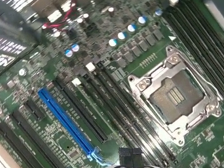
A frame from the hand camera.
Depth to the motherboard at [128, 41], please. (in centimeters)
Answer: roughly 23.0 centimeters
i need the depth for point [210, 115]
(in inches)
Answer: roughly 9.0 inches
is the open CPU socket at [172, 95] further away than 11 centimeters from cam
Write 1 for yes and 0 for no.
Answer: 1
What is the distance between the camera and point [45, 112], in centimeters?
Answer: roughly 23.1 centimeters
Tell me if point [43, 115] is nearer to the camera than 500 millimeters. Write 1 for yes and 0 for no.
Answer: 1
